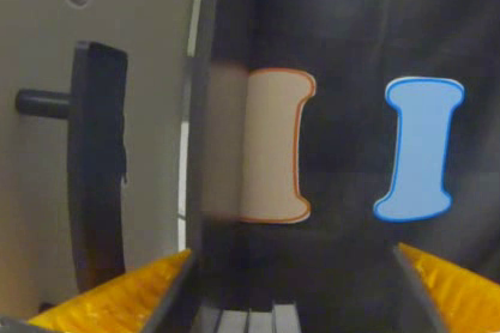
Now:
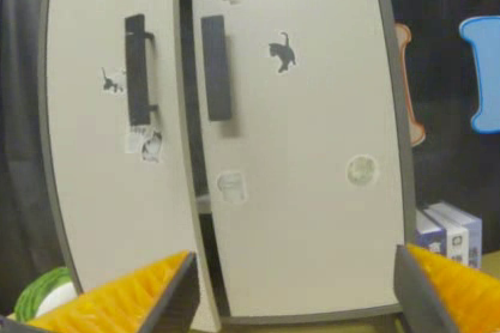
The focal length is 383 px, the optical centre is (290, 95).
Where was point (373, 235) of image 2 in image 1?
out of view
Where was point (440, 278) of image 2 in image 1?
on the gripper
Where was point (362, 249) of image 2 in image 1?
out of view
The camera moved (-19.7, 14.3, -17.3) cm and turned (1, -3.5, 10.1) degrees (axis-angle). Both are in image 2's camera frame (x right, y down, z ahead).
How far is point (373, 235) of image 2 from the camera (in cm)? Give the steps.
Same point in image 1: out of view, so can't triangulate
Depth ~ 48.5 cm
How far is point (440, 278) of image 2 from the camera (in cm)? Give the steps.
Same point in image 1: it moves with the camera, so can't triangulate
Depth ~ 11.7 cm
